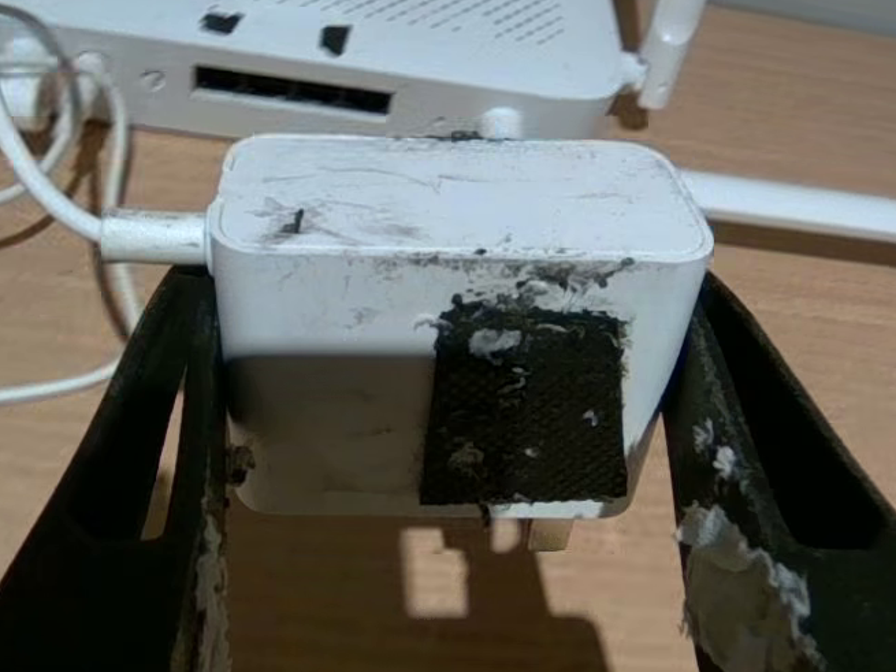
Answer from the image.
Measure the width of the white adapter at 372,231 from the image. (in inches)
2.2
